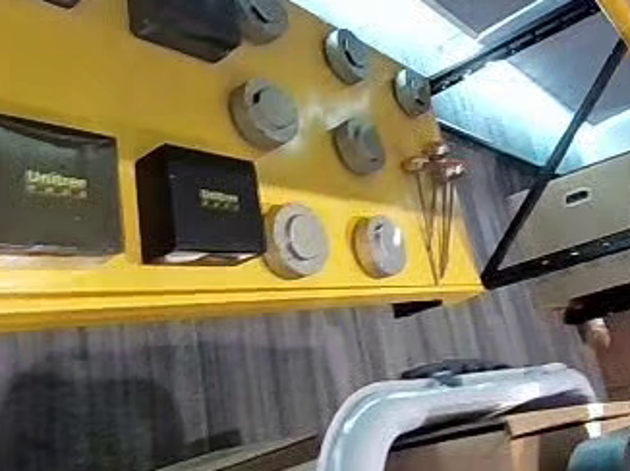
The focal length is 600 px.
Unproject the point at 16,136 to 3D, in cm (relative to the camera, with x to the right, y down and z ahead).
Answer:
(-20.7, -7.1, 45.2)

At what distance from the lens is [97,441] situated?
687mm

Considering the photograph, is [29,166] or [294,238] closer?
[29,166]

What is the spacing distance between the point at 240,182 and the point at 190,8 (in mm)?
190

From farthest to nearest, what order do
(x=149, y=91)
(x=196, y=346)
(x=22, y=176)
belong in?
(x=196, y=346) > (x=149, y=91) > (x=22, y=176)

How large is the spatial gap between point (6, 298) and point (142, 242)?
0.350ft

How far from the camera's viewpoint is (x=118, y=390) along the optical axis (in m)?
0.718

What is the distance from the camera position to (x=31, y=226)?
44.6cm

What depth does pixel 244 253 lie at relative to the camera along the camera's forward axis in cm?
54.5

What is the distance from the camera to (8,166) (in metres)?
0.446

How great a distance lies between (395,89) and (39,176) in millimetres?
609

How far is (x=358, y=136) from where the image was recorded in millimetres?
800

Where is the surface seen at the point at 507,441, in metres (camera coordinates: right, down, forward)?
(0.102, 0.108, 0.319)

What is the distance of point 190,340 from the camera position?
795mm

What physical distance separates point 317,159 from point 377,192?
117 mm

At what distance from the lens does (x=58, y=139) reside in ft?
1.536

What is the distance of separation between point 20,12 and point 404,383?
0.428 metres

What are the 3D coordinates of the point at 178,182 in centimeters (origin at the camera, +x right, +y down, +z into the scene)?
(-11.3, -4.6, 52.6)

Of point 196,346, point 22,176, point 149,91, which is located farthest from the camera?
point 196,346

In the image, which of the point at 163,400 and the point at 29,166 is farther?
the point at 163,400

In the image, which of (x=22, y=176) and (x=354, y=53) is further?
(x=354, y=53)

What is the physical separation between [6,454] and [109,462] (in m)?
0.100

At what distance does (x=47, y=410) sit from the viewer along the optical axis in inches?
26.00
